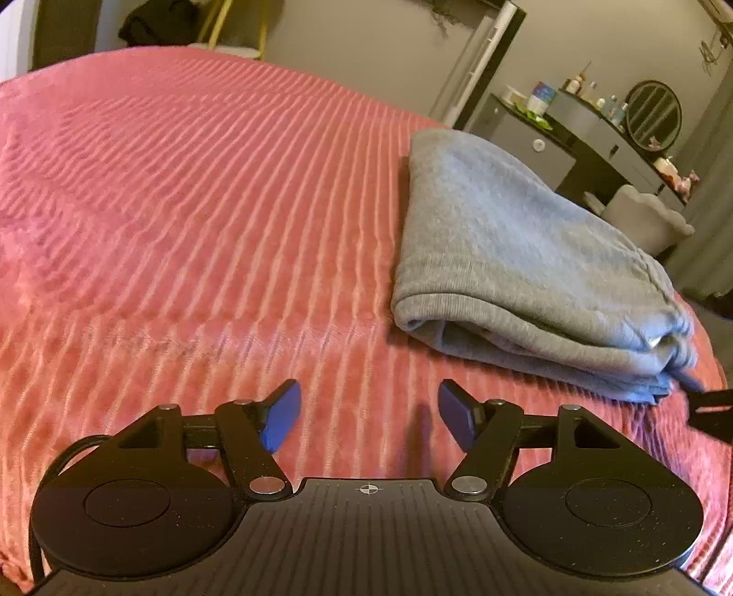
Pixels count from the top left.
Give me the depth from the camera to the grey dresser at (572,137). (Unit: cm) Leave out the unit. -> 126
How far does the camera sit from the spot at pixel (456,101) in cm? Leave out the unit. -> 149
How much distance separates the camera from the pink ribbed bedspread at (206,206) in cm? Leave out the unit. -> 20
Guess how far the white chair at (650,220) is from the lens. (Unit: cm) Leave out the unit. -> 109
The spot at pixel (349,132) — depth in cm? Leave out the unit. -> 36
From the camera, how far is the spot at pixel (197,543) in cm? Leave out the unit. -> 4
